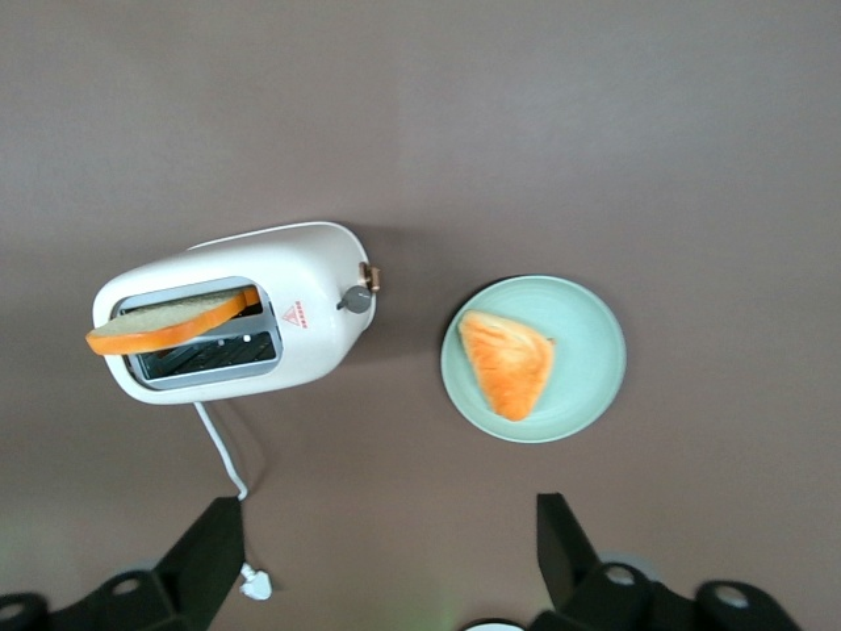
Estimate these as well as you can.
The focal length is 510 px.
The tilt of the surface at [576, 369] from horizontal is 5 degrees.
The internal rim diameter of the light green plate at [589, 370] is 0.189 meters.
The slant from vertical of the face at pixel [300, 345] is 87 degrees.
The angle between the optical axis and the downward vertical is 17 degrees.
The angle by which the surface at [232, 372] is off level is 33 degrees.
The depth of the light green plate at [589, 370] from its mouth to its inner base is 0.013 meters.
